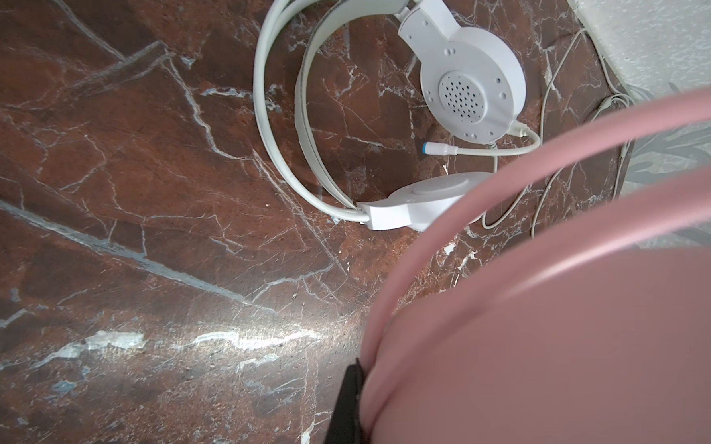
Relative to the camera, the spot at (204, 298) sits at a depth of 0.218 m.
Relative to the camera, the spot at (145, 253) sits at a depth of 0.195 m.
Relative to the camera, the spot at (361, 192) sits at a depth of 0.273 m.
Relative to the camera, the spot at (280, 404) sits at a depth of 0.267 m.
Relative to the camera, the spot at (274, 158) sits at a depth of 0.187 m.
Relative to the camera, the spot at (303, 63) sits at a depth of 0.183 m.
